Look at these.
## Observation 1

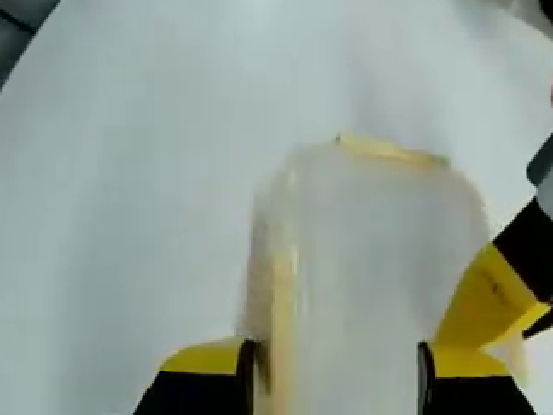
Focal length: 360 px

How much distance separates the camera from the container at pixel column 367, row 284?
It's roughly 8.2 in from the lens.
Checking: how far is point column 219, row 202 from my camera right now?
Point column 219, row 202 sits about 8.3 in away.
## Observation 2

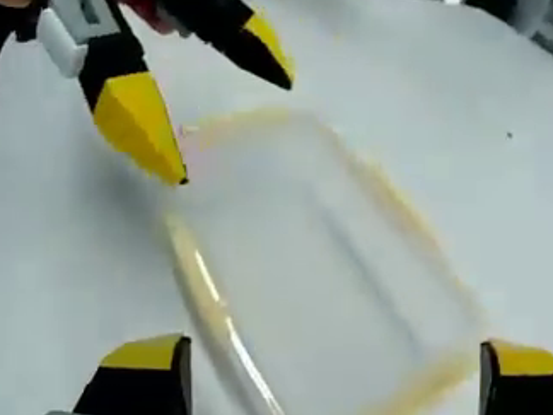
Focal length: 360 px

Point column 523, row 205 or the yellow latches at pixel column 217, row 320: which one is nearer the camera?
Pretty sure it's the yellow latches at pixel column 217, row 320.
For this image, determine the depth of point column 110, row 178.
Its depth is about 10.4 in.
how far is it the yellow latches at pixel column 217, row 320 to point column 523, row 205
The distance is about 11.4 in.
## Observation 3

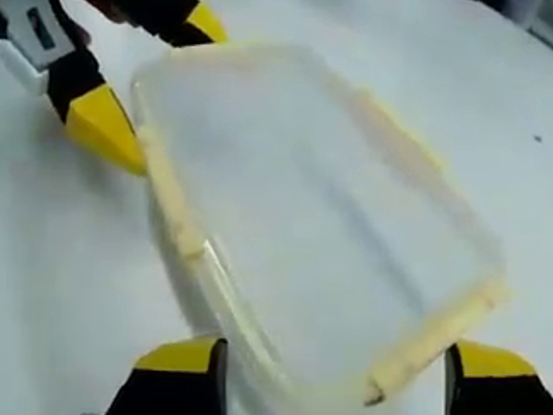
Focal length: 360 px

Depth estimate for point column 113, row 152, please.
I'd say 5.9 in.
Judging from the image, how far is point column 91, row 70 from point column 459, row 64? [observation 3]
About 17.6 in.
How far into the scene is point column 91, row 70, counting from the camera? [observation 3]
I'd say 5.6 in.
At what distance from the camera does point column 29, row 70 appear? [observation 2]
It's about 14.1 in away.
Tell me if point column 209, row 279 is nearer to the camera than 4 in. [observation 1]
no
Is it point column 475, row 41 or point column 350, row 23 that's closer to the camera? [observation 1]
Point column 350, row 23 is closer.
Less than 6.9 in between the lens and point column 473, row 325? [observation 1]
yes
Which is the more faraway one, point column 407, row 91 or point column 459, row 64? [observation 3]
point column 459, row 64
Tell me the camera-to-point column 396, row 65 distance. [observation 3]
14.4 in from the camera.
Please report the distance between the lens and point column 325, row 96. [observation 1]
I'd say 10.6 in.
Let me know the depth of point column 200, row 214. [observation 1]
It's 8.0 in away.
